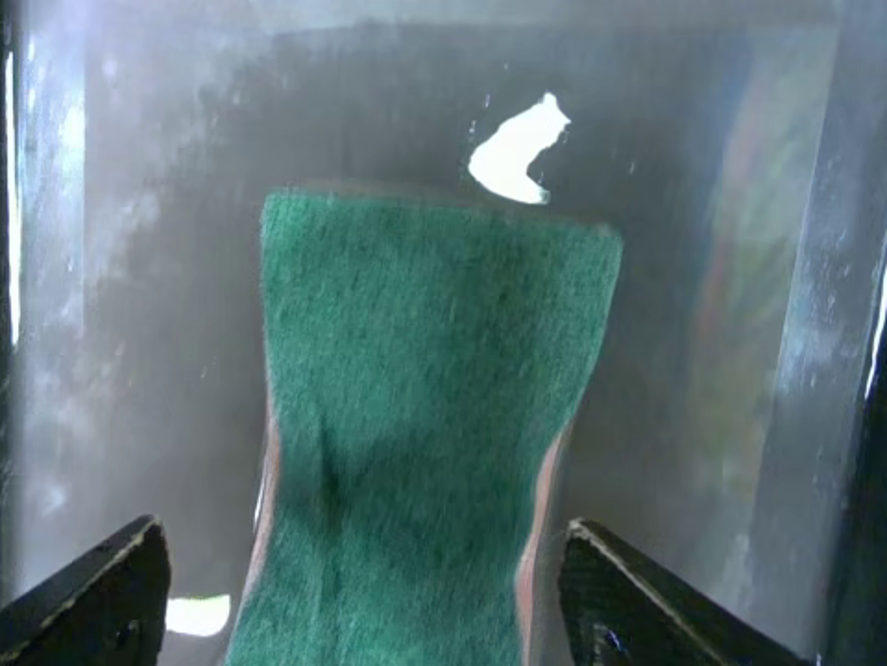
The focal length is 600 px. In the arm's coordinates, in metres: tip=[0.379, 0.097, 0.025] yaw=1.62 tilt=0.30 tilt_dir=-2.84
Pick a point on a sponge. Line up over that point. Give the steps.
Sponge: pixel (424, 407)
Where the gripper would land: (361, 547)
Offset right in the picture ≈ 0.010 m
Offset up in the picture ≈ 0.024 m
Picture right, in the arm's axes = (cos(yaw), sin(yaw)) = (cos(1.62), sin(1.62)) = (-0.049, 0.999)
Picture up, in the arm's axes = (-sin(yaw), cos(yaw)) = (-0.999, -0.049)
Move = offset right · picture right + offset up · picture up = 0.010 · (-0.049, 0.999) + 0.024 · (-0.999, -0.049) = (-0.024, 0.009) m
Target = tip + move = (0.379, 0.097) + (-0.024, 0.009) = (0.355, 0.106) m
Distance to move = √((-0.024)² + 0.009²) = 0.026 m
Lined up before moving (within 0.02 m)? 0.026 ≥ 0.02, so no
